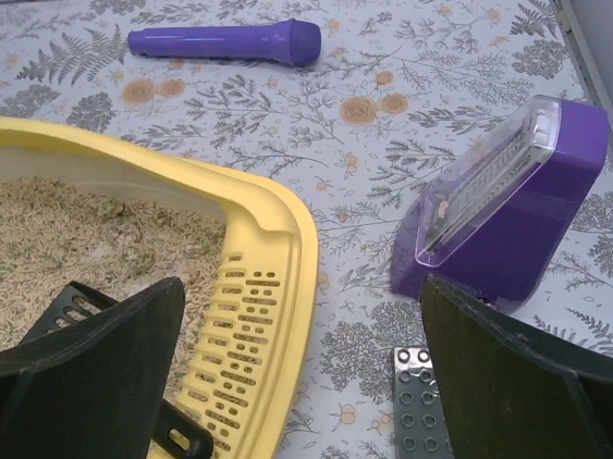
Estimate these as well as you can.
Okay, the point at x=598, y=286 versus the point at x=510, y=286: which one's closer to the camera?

point at x=510, y=286

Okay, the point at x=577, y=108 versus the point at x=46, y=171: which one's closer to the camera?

point at x=577, y=108

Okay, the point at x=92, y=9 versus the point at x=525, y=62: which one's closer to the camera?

point at x=525, y=62

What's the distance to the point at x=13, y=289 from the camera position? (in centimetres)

38.4

